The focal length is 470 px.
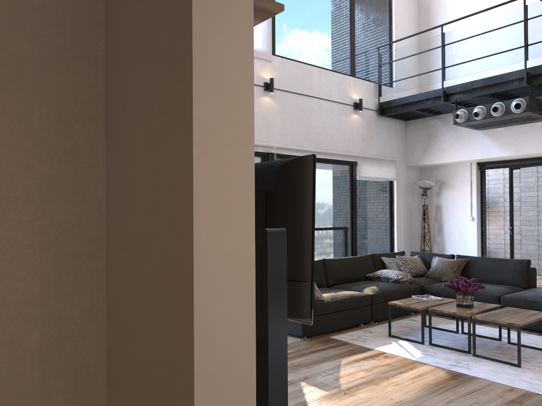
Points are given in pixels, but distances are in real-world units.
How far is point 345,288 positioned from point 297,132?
214 cm

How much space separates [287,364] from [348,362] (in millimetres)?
2734

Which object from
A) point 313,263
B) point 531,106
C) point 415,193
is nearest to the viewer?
point 313,263

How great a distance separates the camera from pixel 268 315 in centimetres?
134

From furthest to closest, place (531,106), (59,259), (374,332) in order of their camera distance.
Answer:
(531,106) → (374,332) → (59,259)

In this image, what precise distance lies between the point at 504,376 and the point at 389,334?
4.31 ft

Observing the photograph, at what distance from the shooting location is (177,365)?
0.81 m

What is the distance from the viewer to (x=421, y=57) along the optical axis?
675 centimetres

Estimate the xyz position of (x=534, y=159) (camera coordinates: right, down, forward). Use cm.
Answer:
(375, -72, 667)

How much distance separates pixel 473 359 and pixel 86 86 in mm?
3941

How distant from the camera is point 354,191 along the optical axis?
706 cm

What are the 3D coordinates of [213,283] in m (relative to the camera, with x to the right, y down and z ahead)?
(-0.10, 0.12, 0.79)

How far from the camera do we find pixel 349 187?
7.04 meters

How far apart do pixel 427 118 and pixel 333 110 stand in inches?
70.5

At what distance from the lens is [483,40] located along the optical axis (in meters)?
6.05

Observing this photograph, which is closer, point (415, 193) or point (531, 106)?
point (531, 106)

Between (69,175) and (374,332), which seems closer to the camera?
(69,175)

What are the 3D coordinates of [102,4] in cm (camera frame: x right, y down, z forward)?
(-39, -48, 108)

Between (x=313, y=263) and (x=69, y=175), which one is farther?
(x=313, y=263)

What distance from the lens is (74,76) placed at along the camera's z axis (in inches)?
41.0

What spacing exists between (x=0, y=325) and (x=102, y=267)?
23 centimetres

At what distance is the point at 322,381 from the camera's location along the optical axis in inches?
138

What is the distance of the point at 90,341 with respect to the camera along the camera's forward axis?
105cm
